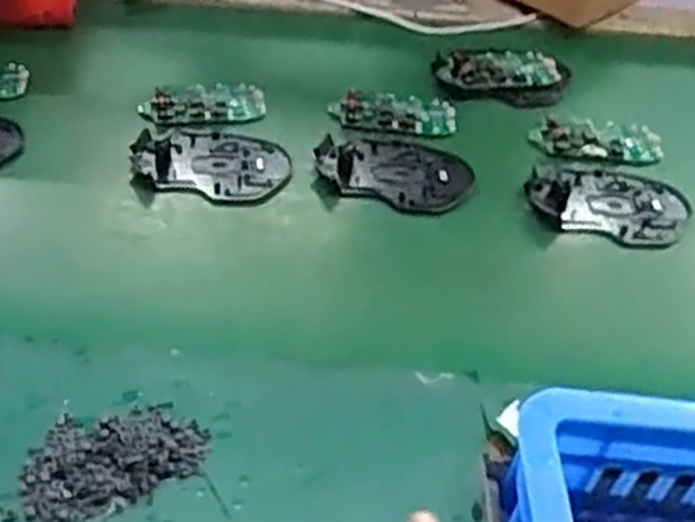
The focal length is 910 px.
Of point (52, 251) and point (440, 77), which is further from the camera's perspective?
point (440, 77)

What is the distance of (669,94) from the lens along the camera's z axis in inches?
32.24

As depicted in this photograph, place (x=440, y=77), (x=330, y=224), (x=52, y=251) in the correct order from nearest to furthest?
1. (x=52, y=251)
2. (x=330, y=224)
3. (x=440, y=77)

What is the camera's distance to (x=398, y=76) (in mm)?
771

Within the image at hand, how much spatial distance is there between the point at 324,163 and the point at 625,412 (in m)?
0.287

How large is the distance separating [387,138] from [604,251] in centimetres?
17.8

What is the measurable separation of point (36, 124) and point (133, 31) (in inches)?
6.20

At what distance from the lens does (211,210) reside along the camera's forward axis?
0.645 metres

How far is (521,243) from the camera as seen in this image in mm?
655

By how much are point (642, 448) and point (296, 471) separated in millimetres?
180

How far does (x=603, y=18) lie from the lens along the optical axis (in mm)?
854

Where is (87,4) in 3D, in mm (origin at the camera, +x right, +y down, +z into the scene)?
(-240, -237, 805)

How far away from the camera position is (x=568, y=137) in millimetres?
733

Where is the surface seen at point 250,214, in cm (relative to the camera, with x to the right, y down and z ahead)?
(-7.1, -3.4, 64.9)

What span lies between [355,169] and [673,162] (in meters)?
0.272

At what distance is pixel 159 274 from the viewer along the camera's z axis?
0.591 meters

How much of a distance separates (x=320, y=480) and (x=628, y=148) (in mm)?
394

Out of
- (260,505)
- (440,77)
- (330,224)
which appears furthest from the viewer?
(440,77)

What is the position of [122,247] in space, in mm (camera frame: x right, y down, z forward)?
(-154, -9, 606)

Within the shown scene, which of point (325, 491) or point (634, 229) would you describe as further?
point (634, 229)

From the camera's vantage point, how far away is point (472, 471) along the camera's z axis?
1.681 feet

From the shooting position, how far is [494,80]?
0.774 meters

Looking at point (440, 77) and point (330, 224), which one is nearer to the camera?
point (330, 224)
